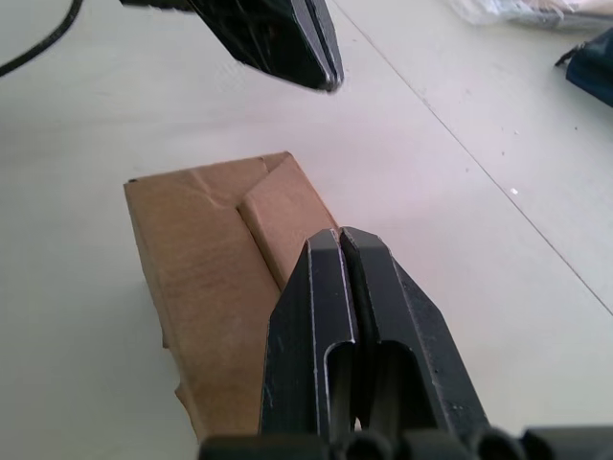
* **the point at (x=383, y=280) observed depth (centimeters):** 6.9
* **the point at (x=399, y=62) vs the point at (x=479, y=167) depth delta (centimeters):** 7.0
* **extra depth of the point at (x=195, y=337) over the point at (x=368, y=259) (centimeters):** 3.3
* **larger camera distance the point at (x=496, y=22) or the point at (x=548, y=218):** point at (x=496, y=22)
